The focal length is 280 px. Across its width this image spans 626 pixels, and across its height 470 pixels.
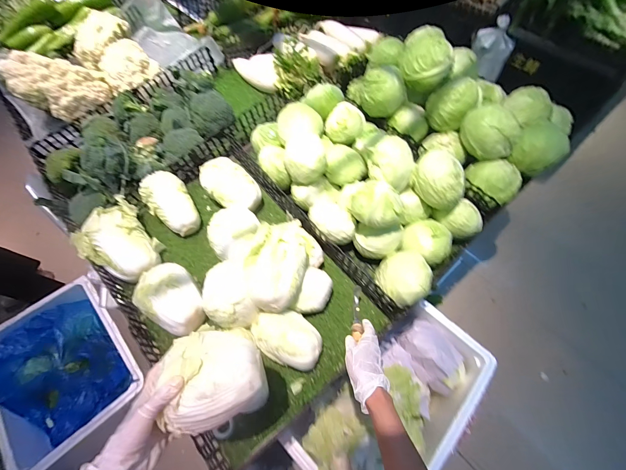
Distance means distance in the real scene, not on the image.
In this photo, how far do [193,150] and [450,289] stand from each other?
1470 millimetres

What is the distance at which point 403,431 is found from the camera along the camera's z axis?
15.88 inches

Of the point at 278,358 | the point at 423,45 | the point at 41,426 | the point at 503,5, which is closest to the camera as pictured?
the point at 278,358

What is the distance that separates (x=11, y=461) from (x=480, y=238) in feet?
7.719

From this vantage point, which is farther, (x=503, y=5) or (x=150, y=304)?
(x=503, y=5)

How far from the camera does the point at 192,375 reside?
1.145 ft

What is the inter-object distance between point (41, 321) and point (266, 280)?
51.40 inches

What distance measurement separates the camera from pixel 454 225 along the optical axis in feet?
2.426

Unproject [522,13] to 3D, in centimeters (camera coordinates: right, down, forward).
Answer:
(107.0, -112.9, 142.6)

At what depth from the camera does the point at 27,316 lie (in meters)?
1.209

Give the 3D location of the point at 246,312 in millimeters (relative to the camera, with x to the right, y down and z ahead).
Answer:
(-145, 169, 606)

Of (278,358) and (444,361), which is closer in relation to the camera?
(278,358)

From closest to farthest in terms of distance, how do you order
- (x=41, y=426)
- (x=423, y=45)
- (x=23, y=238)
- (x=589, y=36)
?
1. (x=423, y=45)
2. (x=41, y=426)
3. (x=589, y=36)
4. (x=23, y=238)

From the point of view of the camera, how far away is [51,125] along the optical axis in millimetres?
1079

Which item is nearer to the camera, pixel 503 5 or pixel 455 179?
pixel 455 179

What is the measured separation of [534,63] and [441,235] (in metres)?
1.523

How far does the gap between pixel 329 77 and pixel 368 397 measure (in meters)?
1.029

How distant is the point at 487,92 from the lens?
2.890ft

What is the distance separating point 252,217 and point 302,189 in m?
0.162

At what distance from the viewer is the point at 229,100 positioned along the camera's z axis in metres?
1.016

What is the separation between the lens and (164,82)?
0.978 metres

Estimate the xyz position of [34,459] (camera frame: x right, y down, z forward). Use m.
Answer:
(-1.017, 0.819, 1.020)

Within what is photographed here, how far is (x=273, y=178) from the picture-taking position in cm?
79.8
